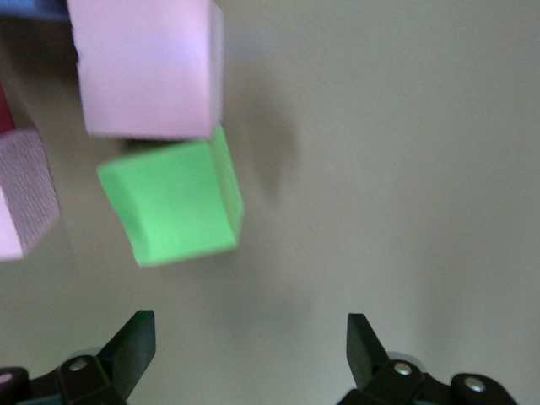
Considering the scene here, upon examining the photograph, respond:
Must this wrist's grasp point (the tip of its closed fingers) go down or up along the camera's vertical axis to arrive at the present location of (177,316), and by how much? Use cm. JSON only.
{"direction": "down", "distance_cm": 3.2}

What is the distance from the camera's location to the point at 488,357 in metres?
0.31

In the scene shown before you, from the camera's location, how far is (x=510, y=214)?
249 millimetres

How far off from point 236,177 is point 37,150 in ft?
0.42

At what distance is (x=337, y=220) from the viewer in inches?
9.67

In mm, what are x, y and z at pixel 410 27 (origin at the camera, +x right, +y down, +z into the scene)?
(83, -108, 195)

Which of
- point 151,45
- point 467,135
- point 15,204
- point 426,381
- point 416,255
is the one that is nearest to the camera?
point 426,381

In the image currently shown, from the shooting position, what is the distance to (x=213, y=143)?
0.585 ft

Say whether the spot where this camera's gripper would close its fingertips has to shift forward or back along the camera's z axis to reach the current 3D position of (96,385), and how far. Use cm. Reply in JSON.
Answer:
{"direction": "back", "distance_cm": 7.5}

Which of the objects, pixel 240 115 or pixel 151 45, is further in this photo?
pixel 240 115

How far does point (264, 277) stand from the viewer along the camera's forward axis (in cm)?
26.4

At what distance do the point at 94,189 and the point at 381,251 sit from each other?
8.58 inches

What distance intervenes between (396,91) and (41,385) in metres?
0.23

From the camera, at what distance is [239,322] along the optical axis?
282 millimetres

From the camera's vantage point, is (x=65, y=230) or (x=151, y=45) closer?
(x=151, y=45)

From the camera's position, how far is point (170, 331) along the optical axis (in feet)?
0.93

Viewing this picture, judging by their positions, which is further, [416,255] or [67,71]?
[416,255]

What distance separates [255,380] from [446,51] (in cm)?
31.1

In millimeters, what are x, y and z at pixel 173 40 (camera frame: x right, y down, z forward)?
(-43, -72, 142)

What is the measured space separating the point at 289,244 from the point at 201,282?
0.257ft

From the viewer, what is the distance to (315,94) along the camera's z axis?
20.9 cm

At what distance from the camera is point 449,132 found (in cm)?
22.2

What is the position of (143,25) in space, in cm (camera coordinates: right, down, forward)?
(-5.6, -7.7, 13.9)

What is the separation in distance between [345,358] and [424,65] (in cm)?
25.3

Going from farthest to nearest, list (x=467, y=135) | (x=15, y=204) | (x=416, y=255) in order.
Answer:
(x=416, y=255), (x=467, y=135), (x=15, y=204)

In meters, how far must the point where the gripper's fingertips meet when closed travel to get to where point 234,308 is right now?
0.12

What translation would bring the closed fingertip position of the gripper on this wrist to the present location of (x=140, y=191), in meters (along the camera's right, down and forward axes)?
(-0.058, -0.070, 0.005)
